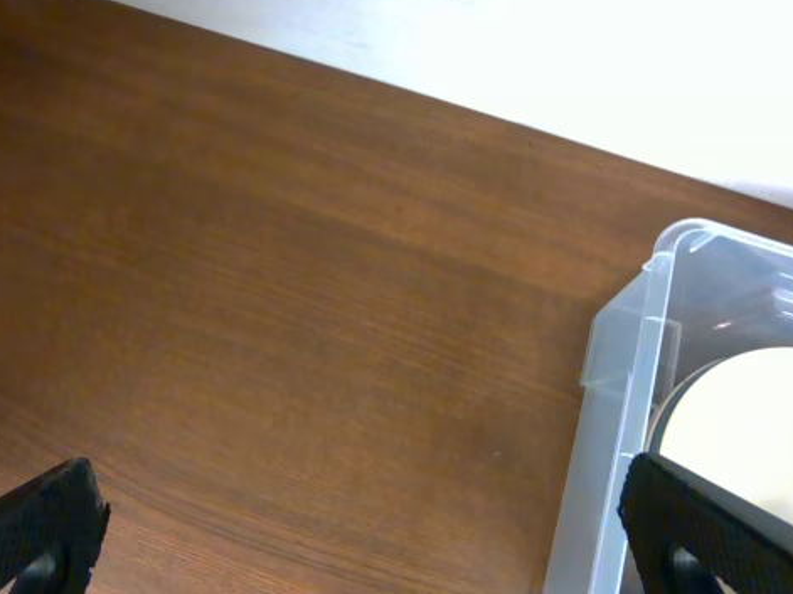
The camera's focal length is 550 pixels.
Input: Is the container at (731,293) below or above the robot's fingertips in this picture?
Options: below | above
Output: above
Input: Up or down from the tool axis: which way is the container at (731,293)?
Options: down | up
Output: down
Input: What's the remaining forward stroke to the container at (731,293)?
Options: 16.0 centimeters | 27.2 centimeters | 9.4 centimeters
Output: 27.2 centimeters
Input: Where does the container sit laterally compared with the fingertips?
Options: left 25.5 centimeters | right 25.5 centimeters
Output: right 25.5 centimeters
